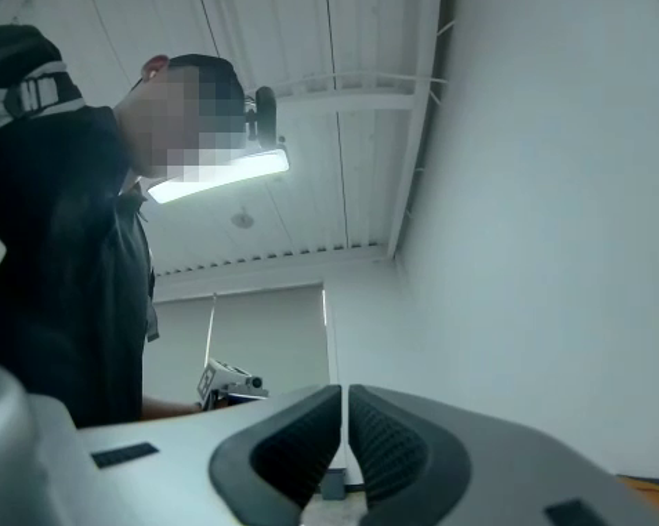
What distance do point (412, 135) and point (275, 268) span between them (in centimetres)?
225.5

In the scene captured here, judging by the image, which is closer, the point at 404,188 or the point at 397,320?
the point at 404,188

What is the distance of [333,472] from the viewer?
4.895ft

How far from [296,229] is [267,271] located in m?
0.812

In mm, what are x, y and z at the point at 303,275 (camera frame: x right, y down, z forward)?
(-354, 165, 2792)

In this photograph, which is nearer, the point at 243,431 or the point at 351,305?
the point at 243,431

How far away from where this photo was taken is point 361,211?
227.3 centimetres

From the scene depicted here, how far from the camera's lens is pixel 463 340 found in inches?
47.26

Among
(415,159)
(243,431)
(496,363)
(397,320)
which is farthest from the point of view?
(397,320)

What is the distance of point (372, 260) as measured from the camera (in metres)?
2.734

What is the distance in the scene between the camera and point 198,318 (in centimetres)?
275.2

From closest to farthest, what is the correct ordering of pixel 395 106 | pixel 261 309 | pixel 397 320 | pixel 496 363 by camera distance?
pixel 496 363, pixel 395 106, pixel 397 320, pixel 261 309

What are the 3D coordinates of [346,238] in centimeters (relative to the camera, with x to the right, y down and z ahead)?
(21.0, -31.9, 264.2)

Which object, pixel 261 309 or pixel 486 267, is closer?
pixel 486 267

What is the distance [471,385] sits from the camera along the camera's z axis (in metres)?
1.058

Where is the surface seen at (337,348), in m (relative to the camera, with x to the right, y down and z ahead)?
(0.086, 0.957, 2.204)

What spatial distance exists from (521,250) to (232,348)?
9.786 feet

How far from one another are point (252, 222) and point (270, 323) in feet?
4.571

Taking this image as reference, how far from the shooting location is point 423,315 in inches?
76.55

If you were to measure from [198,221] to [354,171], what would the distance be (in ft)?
5.850

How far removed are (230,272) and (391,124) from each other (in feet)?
8.813

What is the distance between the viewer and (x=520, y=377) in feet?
2.132

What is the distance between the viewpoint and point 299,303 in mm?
2703
